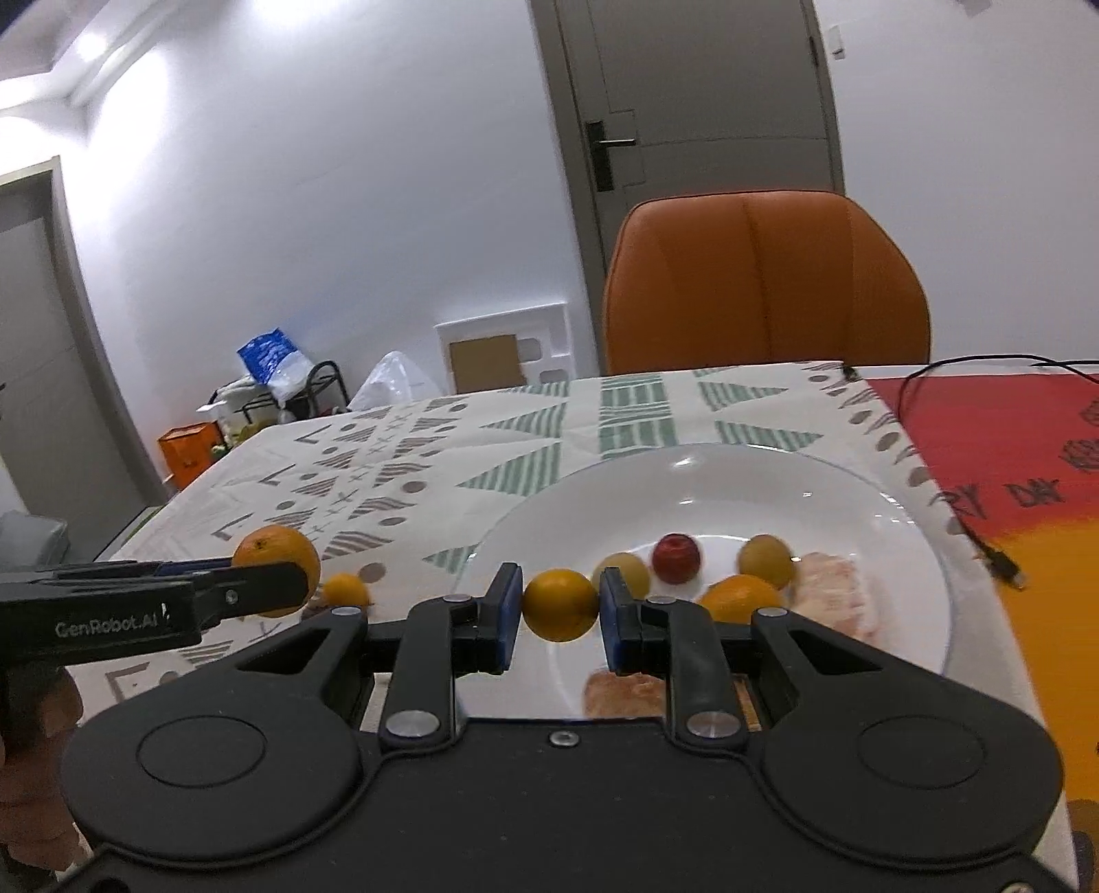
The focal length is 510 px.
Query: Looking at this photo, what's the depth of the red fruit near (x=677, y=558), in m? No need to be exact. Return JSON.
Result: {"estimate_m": 0.23}
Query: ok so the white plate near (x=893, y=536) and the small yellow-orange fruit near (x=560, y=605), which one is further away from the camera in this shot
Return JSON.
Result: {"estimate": "white plate"}
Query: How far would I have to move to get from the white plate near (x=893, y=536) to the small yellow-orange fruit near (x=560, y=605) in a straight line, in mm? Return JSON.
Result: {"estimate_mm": 164}
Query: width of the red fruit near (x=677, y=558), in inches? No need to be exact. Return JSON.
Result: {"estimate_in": 1}
